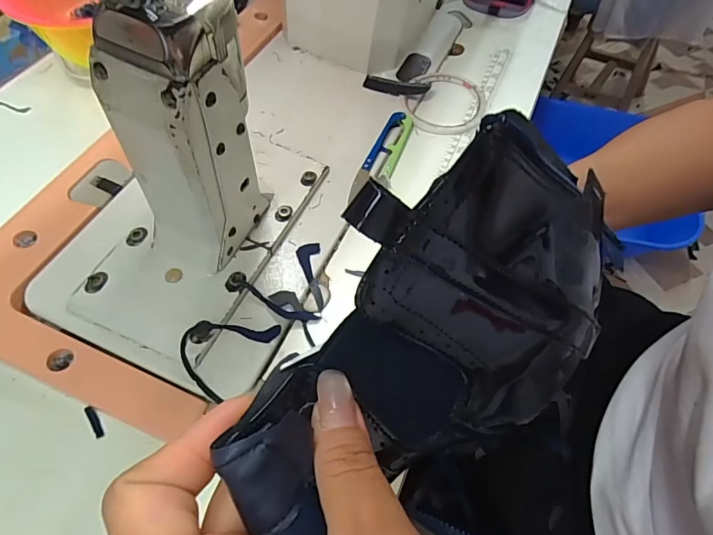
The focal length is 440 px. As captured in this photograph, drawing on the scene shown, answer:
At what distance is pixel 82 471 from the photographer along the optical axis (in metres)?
0.275

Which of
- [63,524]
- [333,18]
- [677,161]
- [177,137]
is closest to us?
[177,137]

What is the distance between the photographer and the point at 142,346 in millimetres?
305

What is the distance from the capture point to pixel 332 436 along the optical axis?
0.140 metres

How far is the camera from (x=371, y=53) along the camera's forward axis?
448 mm

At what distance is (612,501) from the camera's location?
0.300 metres

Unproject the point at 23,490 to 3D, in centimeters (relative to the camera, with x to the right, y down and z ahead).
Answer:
(-19.7, 13.3, 27.1)

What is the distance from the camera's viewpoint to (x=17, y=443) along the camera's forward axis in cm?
28.7

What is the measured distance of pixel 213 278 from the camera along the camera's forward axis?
325 millimetres

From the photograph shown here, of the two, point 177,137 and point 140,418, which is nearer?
point 177,137

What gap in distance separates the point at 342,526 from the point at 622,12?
4.646 feet

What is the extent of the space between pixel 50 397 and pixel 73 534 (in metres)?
0.087

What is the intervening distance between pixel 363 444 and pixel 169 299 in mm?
223

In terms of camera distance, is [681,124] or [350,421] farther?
[681,124]

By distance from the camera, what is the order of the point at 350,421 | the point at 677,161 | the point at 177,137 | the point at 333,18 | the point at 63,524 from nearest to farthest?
the point at 350,421
the point at 177,137
the point at 63,524
the point at 677,161
the point at 333,18

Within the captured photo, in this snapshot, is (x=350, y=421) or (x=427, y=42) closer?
(x=350, y=421)

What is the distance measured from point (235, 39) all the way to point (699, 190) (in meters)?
0.334

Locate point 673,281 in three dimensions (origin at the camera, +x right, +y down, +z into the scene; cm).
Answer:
(85.0, 3.6, 114.6)

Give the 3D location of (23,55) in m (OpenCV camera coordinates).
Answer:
(-0.426, -0.272, 0.585)

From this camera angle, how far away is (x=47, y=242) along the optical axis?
34.0 cm

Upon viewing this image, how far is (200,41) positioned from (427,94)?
11.52 inches

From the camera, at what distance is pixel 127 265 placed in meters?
0.326

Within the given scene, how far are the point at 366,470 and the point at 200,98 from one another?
19.0 cm
